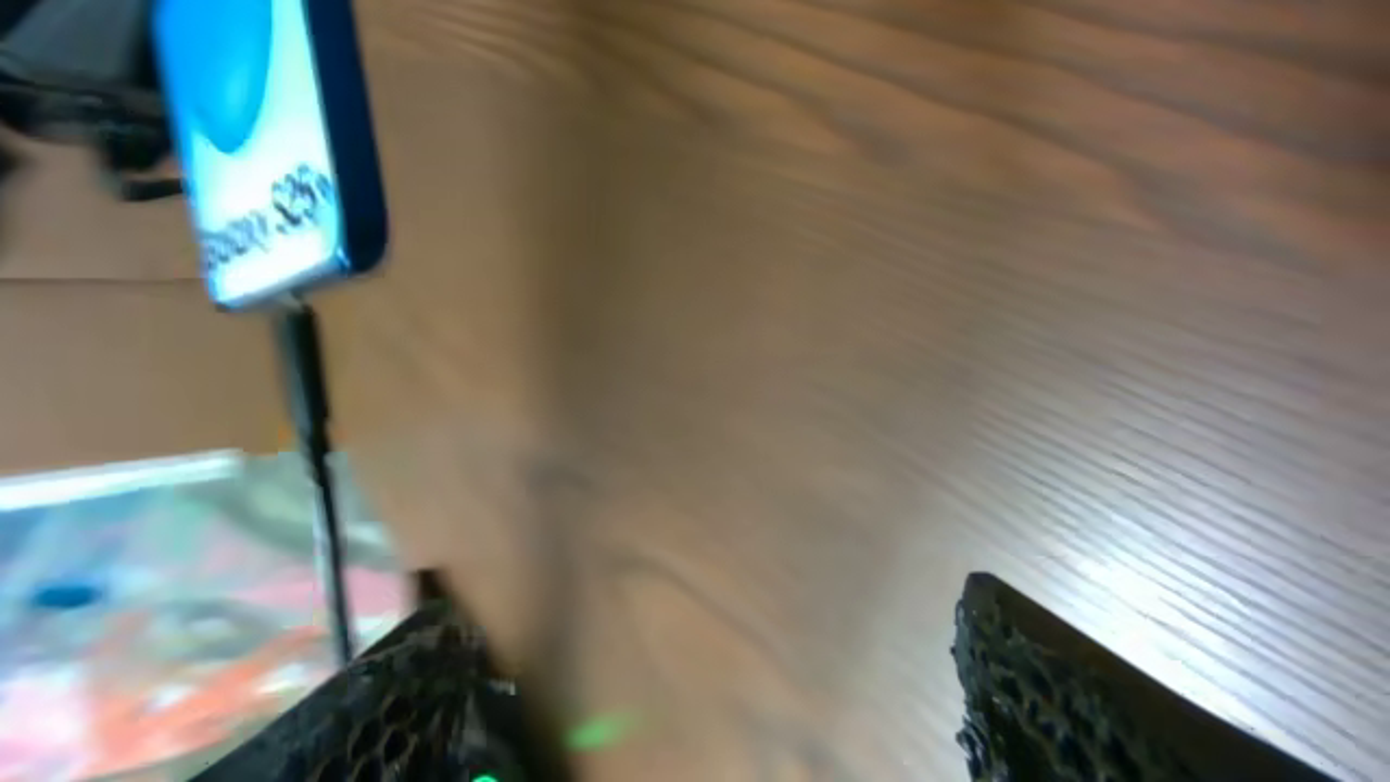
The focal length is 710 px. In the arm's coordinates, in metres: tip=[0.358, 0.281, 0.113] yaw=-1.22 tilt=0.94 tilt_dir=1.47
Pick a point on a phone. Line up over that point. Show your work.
Phone: pixel (263, 83)
Where the gripper would land: (1078, 510)
Gap right in the image ≈ -0.064 m
Gap up in the image ≈ 0.082 m
Image right, in the arm's axes = (cos(yaw), sin(yaw)) = (cos(-1.22), sin(-1.22)) = (0.344, -0.939)
Image up, in the arm's axes = (-sin(yaw), cos(yaw)) = (0.939, 0.344)
Move = gap right * image right + gap up * image up = -0.064 * (0.344, -0.939) + 0.082 * (0.939, 0.344) = (0.055, 0.088) m
Target = tip + move = (0.358, 0.281) + (0.055, 0.088) = (0.413, 0.369) m
Length of the move = sqrt(0.055^2 + 0.088^2) = 0.104 m
Already lined up (within 0.02 m)? 0.104 >= 0.02, so no
